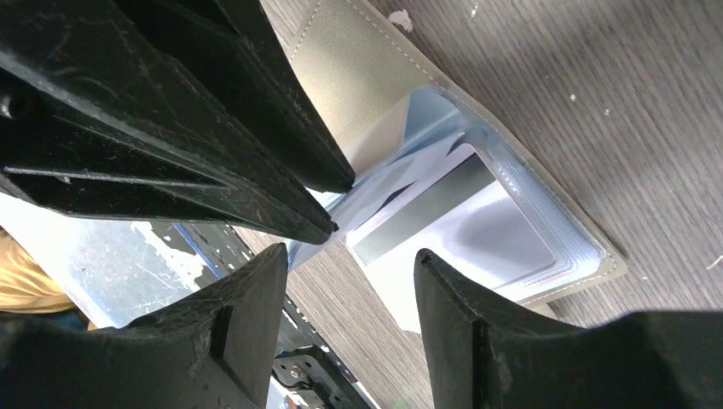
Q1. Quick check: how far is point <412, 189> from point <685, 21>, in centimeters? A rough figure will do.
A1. 10 centimeters

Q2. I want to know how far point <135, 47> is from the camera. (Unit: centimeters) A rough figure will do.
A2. 6 centimeters

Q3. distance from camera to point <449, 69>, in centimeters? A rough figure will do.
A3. 14 centimeters

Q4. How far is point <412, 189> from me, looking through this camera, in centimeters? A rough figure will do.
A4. 15 centimeters

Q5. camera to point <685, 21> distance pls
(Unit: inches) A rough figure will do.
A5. 4 inches

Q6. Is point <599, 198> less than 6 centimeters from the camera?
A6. no

